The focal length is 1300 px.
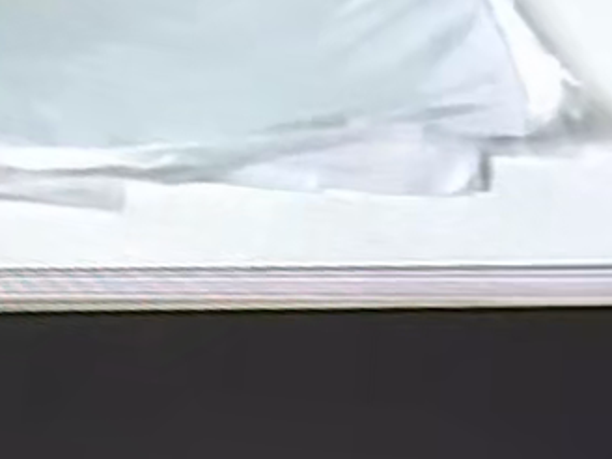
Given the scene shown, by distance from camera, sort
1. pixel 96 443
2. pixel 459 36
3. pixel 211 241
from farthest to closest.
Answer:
pixel 96 443 > pixel 459 36 > pixel 211 241

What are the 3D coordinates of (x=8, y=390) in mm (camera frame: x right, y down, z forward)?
(-124, 68, 533)

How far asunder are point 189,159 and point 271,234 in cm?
4.0

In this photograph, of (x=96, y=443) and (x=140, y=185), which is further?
(x=96, y=443)

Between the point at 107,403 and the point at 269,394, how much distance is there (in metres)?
0.073

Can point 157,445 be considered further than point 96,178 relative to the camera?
Yes

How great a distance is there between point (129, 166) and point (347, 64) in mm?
106

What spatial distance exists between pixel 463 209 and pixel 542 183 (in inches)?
1.30

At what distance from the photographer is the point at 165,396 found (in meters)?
0.566

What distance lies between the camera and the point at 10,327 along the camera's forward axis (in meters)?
0.533

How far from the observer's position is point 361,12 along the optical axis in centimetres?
50.9

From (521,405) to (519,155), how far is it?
0.171 metres

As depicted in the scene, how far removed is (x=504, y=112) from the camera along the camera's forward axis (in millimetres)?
450

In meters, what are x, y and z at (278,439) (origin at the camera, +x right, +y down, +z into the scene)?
(-0.012, 0.092, 0.578)

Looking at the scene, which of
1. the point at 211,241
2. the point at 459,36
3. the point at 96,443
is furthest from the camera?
the point at 96,443

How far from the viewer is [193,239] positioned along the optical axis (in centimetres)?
39.0

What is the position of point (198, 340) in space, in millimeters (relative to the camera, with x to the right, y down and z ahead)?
(-48, 49, 573)

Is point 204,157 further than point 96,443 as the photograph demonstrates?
No

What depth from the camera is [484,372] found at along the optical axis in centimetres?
58.5

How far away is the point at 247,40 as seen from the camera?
0.489 m

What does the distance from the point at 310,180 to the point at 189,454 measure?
0.641 ft

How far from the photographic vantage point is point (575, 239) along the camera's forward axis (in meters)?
0.410

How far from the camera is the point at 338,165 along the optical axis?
0.422 m
